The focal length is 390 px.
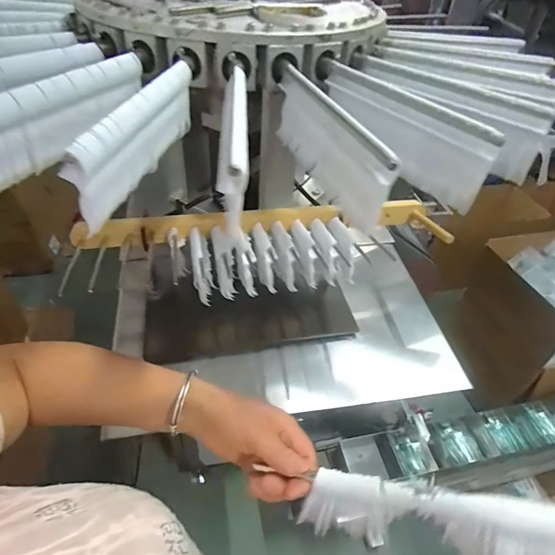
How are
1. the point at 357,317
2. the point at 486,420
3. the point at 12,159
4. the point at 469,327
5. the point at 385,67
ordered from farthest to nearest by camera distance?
1. the point at 469,327
2. the point at 486,420
3. the point at 357,317
4. the point at 385,67
5. the point at 12,159

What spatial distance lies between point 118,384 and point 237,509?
3.950ft

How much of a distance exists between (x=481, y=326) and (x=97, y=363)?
2091mm

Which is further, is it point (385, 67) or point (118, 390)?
point (385, 67)

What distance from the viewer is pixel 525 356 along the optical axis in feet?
6.273

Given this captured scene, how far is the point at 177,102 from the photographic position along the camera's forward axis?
399 millimetres

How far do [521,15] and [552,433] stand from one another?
1.159 meters

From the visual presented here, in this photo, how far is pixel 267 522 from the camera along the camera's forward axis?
1334 millimetres

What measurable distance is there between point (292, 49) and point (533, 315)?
6.401 ft

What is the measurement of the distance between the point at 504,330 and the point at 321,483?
2002 mm

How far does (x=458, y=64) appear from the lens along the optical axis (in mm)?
477

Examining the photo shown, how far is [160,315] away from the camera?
0.563 m

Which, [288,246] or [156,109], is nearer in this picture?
[156,109]

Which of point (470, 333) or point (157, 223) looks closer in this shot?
point (157, 223)

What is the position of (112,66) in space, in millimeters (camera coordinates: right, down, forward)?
(-169, -216, 400)

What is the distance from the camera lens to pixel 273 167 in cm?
67.8

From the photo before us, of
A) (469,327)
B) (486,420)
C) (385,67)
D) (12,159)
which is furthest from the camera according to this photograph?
(469,327)

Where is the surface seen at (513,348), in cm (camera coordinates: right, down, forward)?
(118.0, 35.6, 194.6)

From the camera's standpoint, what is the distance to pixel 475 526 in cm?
28.0

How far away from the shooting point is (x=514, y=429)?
1232 millimetres

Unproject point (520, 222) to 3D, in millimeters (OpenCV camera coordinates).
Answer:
(1309, -296, 2095)

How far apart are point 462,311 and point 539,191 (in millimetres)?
860

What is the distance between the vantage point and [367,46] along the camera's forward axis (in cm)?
47.8
